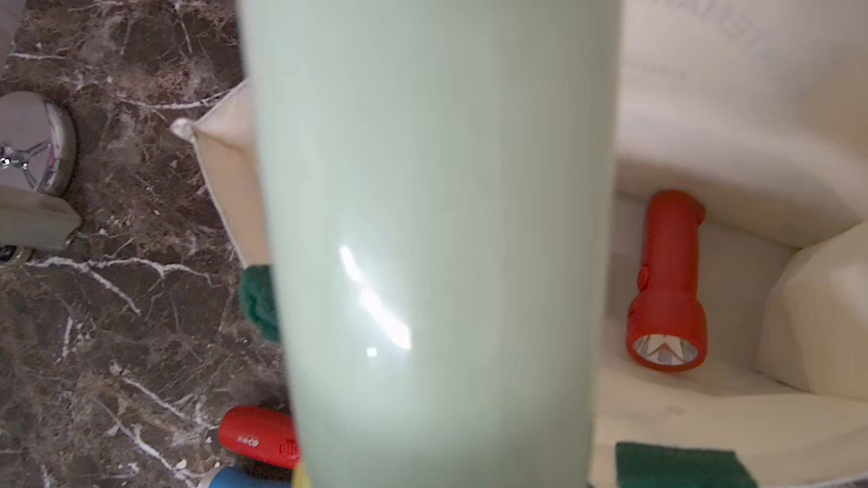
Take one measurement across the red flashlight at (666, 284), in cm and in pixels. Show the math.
True size ~ 12.1 cm
Edge pixels: (666, 191), (666, 371)
Apparent size = 371 - 191 = 180 px
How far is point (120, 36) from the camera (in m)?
0.52
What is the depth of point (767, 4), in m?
0.20
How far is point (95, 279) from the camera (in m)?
0.48
